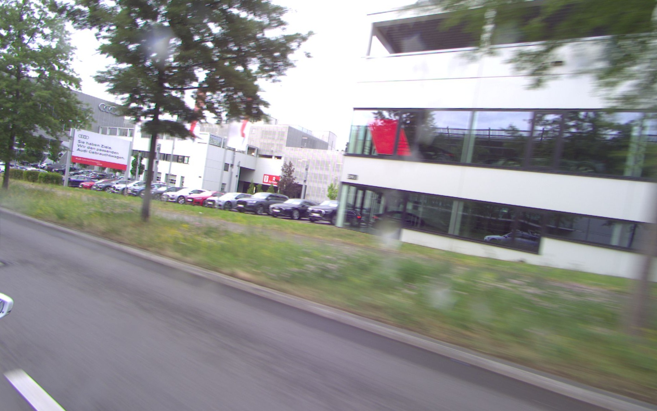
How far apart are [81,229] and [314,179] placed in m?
64.8

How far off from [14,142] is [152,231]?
1396 cm

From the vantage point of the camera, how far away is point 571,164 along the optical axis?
20716 mm

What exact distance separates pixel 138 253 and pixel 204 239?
55.4 inches

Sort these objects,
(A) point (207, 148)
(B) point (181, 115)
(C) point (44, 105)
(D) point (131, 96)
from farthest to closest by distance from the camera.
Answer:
(A) point (207, 148)
(C) point (44, 105)
(B) point (181, 115)
(D) point (131, 96)

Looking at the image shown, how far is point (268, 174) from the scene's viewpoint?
78319mm

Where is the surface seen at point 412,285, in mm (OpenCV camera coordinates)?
(1548, 1273, 6365)

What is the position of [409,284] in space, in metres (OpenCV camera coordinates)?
(1.54, 1.29, 6.49)

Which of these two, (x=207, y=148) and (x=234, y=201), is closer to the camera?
(x=234, y=201)

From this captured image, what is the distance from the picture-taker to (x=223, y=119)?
12.6 metres

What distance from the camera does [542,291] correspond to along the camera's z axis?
6281 mm

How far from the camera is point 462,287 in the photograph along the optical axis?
217 inches

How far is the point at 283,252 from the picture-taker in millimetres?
7368

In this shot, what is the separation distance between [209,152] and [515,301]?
70380 mm

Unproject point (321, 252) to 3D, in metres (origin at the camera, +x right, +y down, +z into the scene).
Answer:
(-0.20, 0.86, 8.04)

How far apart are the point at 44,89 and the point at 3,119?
112 inches

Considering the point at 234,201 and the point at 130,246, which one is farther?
the point at 234,201

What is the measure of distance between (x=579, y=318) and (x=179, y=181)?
76.7 m

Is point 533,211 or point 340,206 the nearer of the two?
point 533,211

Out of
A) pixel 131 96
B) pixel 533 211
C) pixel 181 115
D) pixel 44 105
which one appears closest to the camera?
pixel 131 96

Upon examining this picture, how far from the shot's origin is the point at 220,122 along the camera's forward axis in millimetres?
12597

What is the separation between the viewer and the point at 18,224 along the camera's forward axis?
10109mm

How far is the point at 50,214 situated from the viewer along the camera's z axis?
1101 cm
